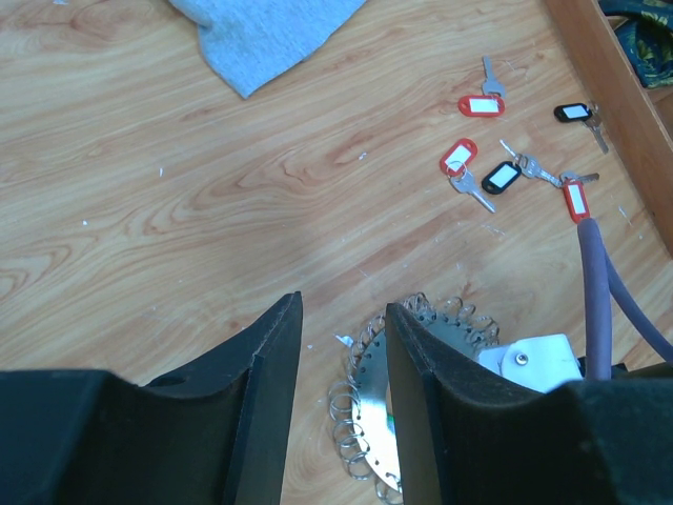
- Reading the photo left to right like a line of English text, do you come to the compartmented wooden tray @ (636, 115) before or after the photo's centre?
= after
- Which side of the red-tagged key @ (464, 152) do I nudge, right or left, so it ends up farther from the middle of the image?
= left
